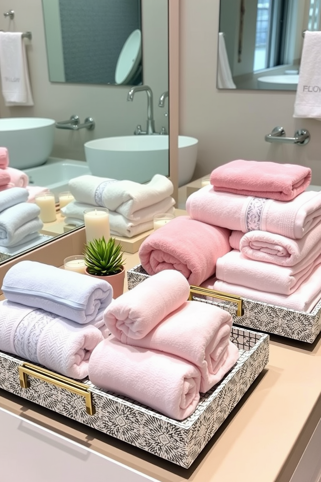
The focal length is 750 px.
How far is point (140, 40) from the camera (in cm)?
248.7
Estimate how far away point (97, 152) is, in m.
2.309
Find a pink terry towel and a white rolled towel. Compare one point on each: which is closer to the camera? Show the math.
Pink terry towel: pixel (195, 339), depth ≈ 144.1 cm
White rolled towel: pixel (120, 192), depth ≈ 215.1 cm
Compare the depths: 144.1 < 215.1
Closer: pink terry towel
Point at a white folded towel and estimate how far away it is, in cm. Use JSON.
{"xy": [120, 220], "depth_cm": 216.8}
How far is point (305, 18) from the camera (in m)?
2.911
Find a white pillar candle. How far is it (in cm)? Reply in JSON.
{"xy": [96, 223], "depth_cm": 207.3}
